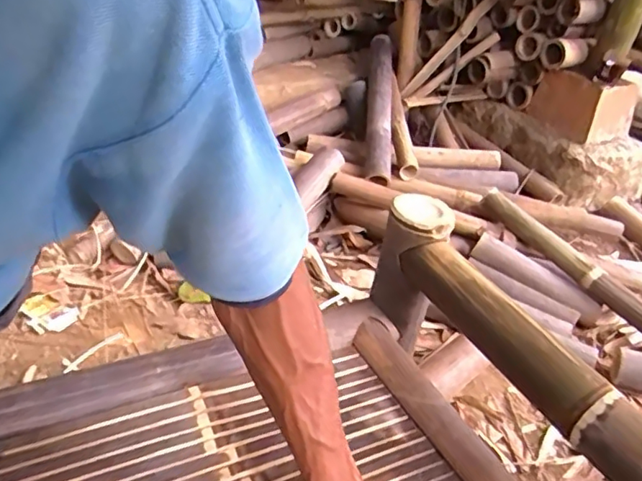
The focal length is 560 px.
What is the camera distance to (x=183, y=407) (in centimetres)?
54.9

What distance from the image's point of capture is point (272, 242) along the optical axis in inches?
12.38

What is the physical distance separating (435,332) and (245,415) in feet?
2.478

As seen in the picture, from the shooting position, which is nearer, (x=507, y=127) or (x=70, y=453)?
(x=70, y=453)

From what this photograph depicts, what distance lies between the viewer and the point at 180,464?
49.8 centimetres

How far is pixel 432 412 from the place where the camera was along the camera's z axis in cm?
57.9

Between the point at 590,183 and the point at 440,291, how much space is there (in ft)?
4.120

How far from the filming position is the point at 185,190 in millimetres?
263

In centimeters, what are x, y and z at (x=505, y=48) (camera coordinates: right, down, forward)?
(57.5, -59.7, 174.9)

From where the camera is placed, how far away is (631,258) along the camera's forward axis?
156.9cm

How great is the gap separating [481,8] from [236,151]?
5.283 ft

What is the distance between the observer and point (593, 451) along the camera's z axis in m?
0.468

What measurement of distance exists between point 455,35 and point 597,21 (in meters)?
0.389

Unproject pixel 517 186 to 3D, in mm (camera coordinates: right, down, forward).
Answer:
(571, -158, 1635)

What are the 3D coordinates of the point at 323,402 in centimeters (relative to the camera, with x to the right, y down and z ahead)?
(0.2, 12.6, 43.7)

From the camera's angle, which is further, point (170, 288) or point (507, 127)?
point (507, 127)

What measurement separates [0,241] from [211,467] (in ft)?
1.049

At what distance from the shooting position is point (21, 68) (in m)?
0.182

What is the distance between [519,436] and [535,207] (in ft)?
2.344

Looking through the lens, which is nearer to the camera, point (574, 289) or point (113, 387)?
point (113, 387)

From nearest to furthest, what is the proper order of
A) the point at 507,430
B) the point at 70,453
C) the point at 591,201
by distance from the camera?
the point at 70,453
the point at 507,430
the point at 591,201

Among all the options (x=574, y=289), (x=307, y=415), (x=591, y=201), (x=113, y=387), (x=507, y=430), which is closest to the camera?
(x=307, y=415)

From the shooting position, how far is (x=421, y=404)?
1.930ft
